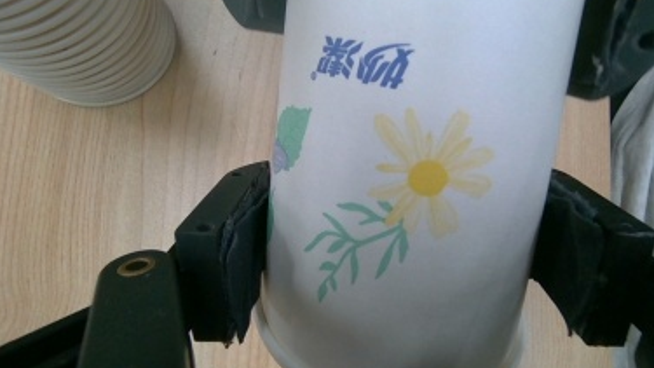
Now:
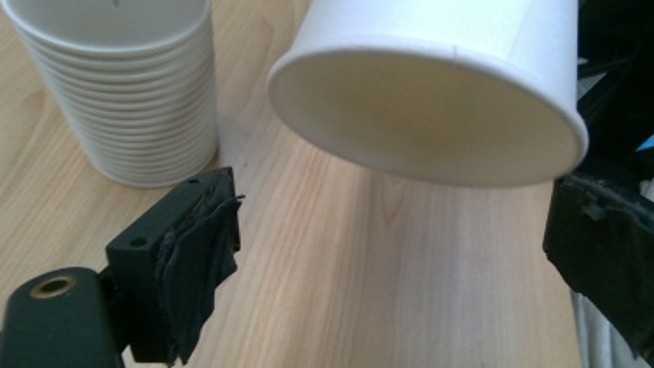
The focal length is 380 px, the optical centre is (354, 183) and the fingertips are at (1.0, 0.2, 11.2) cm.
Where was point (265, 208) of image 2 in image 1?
[251, 103]
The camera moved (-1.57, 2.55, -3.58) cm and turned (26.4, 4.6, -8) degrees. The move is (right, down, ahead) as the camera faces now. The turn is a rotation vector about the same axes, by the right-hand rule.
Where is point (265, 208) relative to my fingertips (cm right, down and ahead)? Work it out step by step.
Same point in image 1: (251, 103)
Lens distortion: small
Corrected for the turn = (251, 103) rotated by (-26.4, -4.6, 8) degrees = (217, 265)
Disparity in y = 265 − 208 = 57 px
Pixels from centre = 265 − 183 = 82 px
Depth = (focal length × move down − pixels from centre × move ahead) ÷ disparity = (380 × 2.55 − 82 × (-3.58)) ÷ 57 = (969 − (-293.56)) ÷ 57 = 1262.56 ÷ 57 = 22.2 cm
Right of the camera = (x − centre x) × depth ÷ focal length = (265 − 354) × 22.2 ÷ 380 = -5.2 cm
Down from the camera = (y − centre y) × depth ÷ focal length = (208 − 183) × 22.2 ÷ 380 = 1.5 cm
Offset = (right, down, depth) − fingertips = (-5.2, 1.5, 22.2) − (1.0, 0.2, 11.2) = (-6.2, 1.3, 11.0) cm
Between the fingers? no
